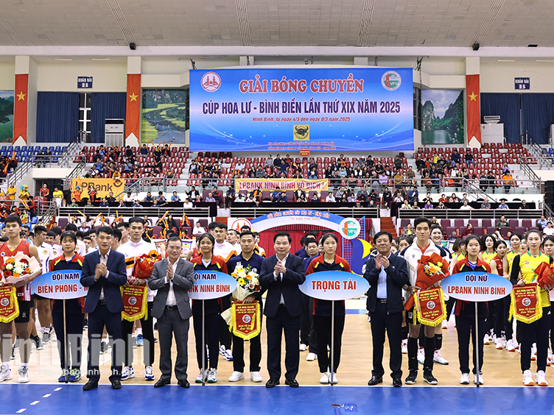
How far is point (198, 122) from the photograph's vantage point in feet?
94.5

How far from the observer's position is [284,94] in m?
28.7

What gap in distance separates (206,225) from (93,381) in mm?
14104

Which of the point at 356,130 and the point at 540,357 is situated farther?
the point at 356,130

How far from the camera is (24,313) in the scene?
254 inches

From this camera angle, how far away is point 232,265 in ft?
21.2

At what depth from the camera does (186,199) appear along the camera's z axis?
2163 centimetres

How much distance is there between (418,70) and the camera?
1169 inches

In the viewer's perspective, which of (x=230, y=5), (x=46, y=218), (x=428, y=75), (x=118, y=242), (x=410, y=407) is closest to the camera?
(x=410, y=407)

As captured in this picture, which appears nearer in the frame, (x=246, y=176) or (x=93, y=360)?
(x=93, y=360)

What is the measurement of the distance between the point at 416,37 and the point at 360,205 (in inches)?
465

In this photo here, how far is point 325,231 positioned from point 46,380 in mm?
12401

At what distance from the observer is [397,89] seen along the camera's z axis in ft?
92.2

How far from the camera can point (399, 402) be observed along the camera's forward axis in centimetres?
562

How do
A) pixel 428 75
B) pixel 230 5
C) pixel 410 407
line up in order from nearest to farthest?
pixel 410 407, pixel 230 5, pixel 428 75

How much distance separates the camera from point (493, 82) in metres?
31.1

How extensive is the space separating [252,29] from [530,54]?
49.6 ft

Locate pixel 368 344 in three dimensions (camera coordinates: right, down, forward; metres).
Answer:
(1.47, 2.20, 8.83)

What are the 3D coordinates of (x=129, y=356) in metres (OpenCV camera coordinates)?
(-1.76, 1.78, 6.70)

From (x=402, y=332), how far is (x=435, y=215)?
522 inches

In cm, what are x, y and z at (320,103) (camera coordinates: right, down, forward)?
(227, -538, 2854)

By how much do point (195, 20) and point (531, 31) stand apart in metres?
16.6

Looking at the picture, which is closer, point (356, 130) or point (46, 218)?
point (46, 218)
